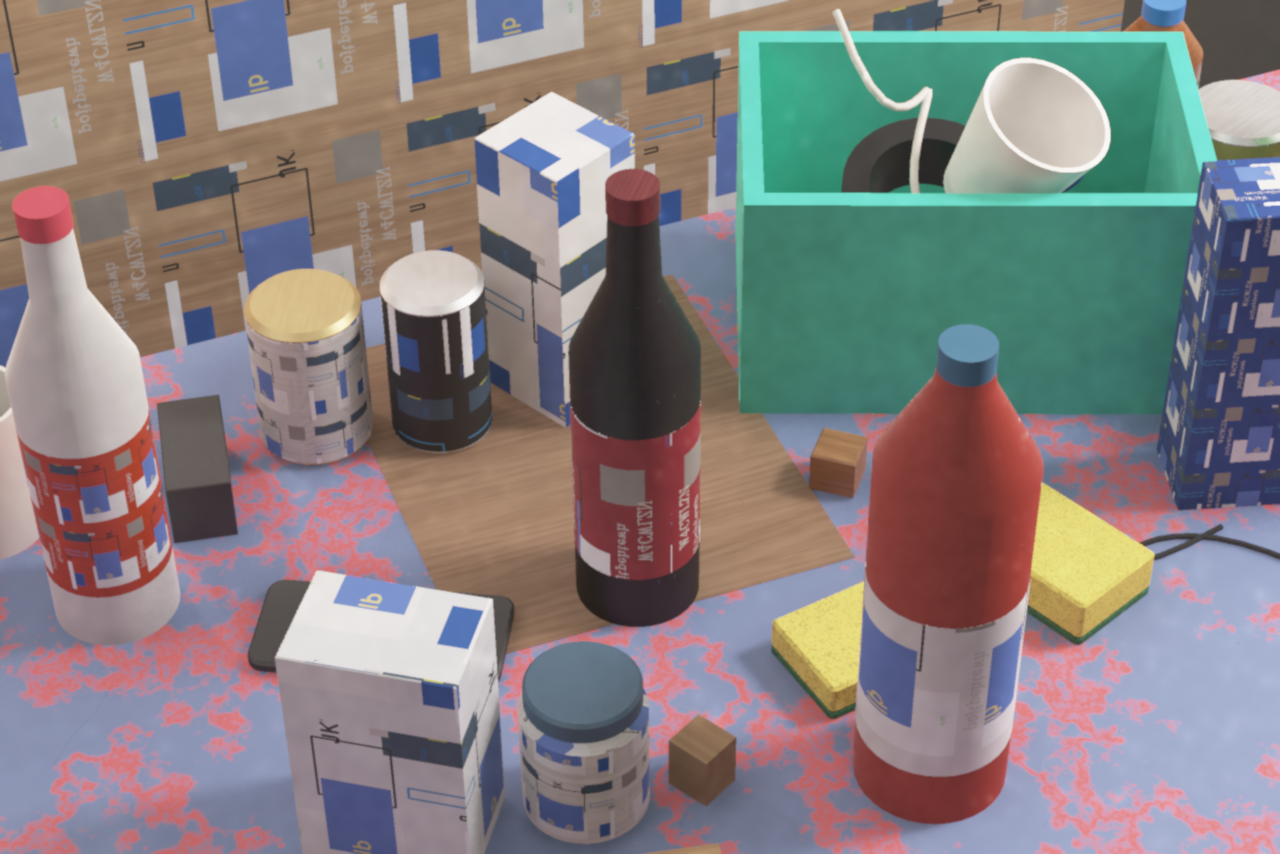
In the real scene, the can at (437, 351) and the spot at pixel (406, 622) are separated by 1 ft, point to point.
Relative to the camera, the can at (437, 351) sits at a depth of 5 ft.
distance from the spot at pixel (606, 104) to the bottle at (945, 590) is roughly 3 ft
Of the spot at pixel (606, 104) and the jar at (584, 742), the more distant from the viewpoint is the spot at pixel (606, 104).
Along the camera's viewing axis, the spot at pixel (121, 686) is 5 ft out.
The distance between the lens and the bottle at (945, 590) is 4 ft.
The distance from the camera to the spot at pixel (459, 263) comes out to 5 ft.
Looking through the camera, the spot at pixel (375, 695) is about 4 ft away.
